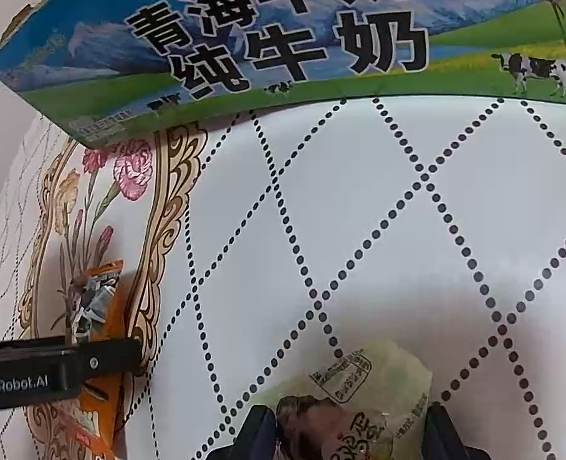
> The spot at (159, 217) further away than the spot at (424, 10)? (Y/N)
Y.
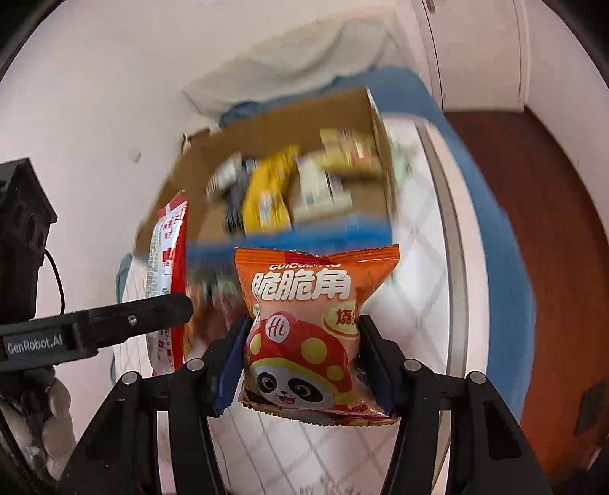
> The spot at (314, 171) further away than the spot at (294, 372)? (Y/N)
Y.
